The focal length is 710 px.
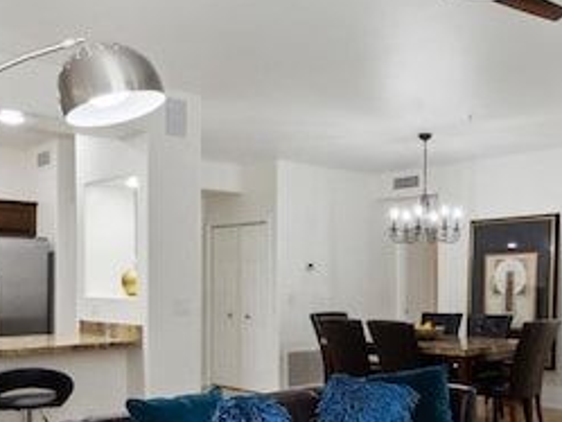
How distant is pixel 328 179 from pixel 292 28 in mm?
4468

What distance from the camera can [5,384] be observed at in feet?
13.8

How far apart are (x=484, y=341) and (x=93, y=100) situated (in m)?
4.92

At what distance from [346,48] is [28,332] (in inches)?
159

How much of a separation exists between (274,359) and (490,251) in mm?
2625

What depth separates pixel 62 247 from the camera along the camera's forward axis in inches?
248

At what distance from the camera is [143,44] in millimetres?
4228

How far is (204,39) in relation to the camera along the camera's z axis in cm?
412

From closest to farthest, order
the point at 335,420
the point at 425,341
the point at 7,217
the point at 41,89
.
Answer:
the point at 335,420, the point at 41,89, the point at 425,341, the point at 7,217

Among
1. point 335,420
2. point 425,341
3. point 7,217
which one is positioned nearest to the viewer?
point 335,420

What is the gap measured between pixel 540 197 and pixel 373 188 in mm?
2327

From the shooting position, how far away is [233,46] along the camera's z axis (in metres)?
4.22

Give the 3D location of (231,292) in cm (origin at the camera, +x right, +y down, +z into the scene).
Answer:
(-57, 100, 856)

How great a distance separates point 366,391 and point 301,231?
4580 mm

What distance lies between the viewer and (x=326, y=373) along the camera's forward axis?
6775 millimetres

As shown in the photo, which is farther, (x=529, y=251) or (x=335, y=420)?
(x=529, y=251)

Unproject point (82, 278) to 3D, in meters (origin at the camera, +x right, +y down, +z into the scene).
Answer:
(-1.51, 0.55, 5.67)

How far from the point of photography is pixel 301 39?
4.07 m

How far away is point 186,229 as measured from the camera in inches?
199

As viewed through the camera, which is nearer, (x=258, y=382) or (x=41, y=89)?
(x=41, y=89)

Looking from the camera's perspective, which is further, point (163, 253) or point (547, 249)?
point (547, 249)

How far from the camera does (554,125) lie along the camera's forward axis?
5.85 meters

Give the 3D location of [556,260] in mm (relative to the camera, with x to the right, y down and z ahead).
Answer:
(2670, 480, 6573)
